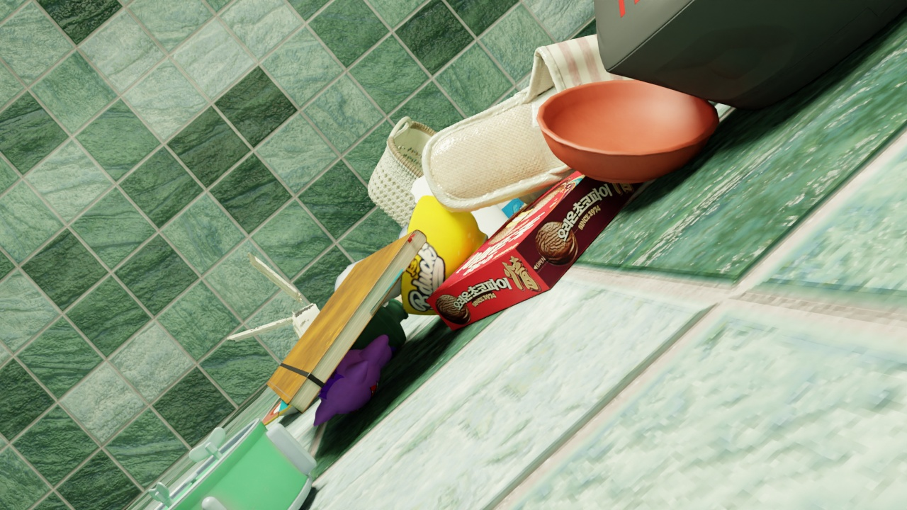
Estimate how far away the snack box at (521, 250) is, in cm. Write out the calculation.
Opposite edges: (451, 328), (603, 182)
Actual span ≈ 17.1 cm
Span in the image = √((603 − 451)² + (328 − 182)²) = 211 px
Focal length ≈ 650 px
Depth = focal length × actual span / span in the image = 650 × 17.1 / 211 = 52.7 cm
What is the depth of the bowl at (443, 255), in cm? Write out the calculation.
Opposite edges: (456, 212), (411, 314)
Actual span ≈ 10.8 cm
Span in the image = √((456 − 411)² + (314 − 212)²) = 111 px
Depth = focal length × actual span / span in the image = 650 × 10.8 / 111 = 63.2 cm
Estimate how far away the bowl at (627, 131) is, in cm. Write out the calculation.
Opposite edges: (537, 122), (719, 122)
Actual span ≈ 12.8 cm
Span in the image = 719 − 537 = 182 px
Depth = focal length × actual span / span in the image = 650 × 12.8 / 182 = 45.7 cm
